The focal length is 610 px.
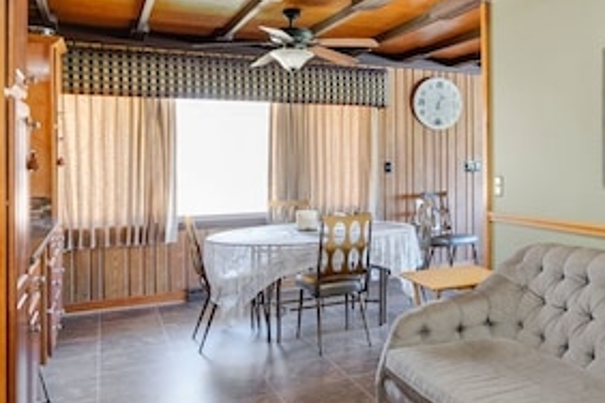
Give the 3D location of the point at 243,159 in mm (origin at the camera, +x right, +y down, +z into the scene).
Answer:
(-526, -434, 6596)

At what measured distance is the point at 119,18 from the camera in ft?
18.5

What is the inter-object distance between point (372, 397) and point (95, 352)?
229 centimetres

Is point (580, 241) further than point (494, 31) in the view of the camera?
No

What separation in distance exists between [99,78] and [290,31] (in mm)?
2102

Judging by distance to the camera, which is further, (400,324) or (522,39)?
(522,39)

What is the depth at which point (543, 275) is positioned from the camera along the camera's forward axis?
2.97 metres

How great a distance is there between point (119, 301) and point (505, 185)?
4.01 meters

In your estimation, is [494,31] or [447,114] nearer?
[494,31]

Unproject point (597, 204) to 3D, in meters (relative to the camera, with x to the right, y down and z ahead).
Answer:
(1.54, 0.02, 2.95)

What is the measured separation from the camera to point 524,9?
3551 millimetres

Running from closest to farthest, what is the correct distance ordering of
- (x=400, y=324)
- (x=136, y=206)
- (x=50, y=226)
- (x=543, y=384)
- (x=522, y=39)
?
(x=543, y=384), (x=400, y=324), (x=522, y=39), (x=50, y=226), (x=136, y=206)

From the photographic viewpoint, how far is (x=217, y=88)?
635 centimetres

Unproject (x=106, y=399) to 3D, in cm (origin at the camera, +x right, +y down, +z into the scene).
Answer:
(-107, 115, 400)

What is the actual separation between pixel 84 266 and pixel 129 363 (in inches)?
70.6

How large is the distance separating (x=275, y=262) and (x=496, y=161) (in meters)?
1.81

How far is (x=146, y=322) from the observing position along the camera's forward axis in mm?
5805

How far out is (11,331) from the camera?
2.61 m

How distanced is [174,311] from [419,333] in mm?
3617

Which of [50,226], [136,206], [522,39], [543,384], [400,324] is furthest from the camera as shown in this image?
[136,206]

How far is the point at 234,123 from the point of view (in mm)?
6579

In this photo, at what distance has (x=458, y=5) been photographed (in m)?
4.25

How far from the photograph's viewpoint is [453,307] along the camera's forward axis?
3003 mm
